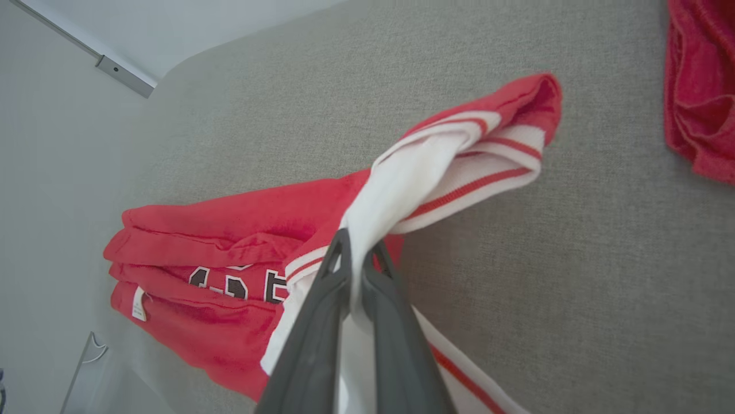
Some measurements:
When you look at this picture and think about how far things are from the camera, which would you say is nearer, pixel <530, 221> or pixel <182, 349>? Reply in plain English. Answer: I'd say pixel <530, 221>.
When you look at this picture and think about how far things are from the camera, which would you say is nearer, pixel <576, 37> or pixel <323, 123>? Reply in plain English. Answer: I'd say pixel <576, 37>.
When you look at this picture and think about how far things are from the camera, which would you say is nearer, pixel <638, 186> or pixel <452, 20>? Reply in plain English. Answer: I'd say pixel <638, 186>.
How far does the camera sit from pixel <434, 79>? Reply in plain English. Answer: Estimated at 0.198m.
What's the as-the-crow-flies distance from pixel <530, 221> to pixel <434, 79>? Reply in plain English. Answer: It's about 0.117m.
